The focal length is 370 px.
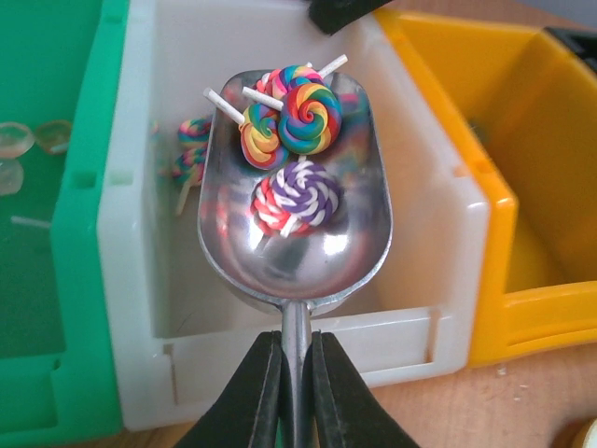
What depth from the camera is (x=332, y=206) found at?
0.139m

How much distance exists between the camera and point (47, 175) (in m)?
0.191

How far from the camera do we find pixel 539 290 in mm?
145

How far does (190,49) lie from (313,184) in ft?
0.359

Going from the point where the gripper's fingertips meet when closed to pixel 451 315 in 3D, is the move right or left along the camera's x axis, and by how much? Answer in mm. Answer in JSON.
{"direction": "right", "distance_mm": 57}

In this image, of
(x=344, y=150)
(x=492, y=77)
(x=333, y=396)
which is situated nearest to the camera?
(x=333, y=396)

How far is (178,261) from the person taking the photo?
17.9 centimetres

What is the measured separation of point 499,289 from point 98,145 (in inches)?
5.74

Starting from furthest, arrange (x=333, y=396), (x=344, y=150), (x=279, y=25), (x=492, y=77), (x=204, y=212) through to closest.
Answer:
(x=492, y=77), (x=279, y=25), (x=344, y=150), (x=204, y=212), (x=333, y=396)

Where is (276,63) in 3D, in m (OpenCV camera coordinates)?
(-0.011, -0.093, 0.209)

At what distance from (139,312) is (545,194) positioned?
0.802ft

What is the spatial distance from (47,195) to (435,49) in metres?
0.231

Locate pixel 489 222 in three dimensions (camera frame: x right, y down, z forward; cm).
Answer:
(6.8, -0.1, 12.7)

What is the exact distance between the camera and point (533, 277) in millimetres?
210

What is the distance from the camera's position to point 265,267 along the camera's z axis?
123 mm

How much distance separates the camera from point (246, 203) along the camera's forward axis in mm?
138

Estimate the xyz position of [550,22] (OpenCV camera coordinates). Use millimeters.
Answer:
(332, -263, 468)

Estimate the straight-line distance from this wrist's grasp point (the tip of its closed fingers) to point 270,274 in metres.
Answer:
0.032

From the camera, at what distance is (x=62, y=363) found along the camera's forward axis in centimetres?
10.5

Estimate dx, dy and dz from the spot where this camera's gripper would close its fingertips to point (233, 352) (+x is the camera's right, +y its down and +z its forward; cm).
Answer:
(-2.0, 0.6, 2.2)

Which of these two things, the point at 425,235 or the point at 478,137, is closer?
the point at 425,235

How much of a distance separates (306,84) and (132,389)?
0.397ft

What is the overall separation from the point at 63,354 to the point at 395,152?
148 millimetres

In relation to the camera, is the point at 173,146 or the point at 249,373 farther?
the point at 173,146

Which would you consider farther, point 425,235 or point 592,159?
point 592,159

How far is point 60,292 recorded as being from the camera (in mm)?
97

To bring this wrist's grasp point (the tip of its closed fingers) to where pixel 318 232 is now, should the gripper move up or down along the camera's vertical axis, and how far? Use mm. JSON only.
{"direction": "up", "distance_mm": 32}
